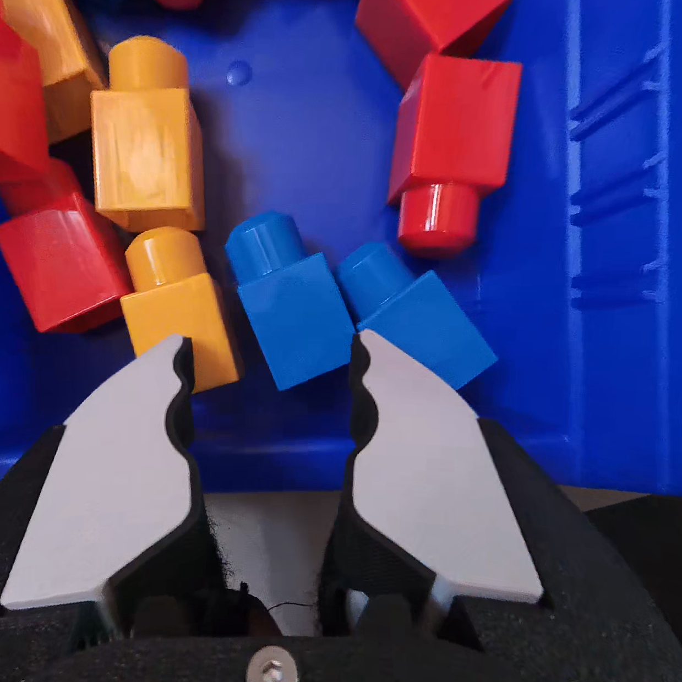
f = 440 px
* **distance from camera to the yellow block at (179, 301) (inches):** 5.5
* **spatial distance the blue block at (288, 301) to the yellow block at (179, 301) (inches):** 1.4
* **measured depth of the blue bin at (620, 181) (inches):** 4.9
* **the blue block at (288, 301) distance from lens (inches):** 5.6
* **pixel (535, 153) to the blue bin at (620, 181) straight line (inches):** 1.4
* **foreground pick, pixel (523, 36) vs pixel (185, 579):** pixel (185, 579)
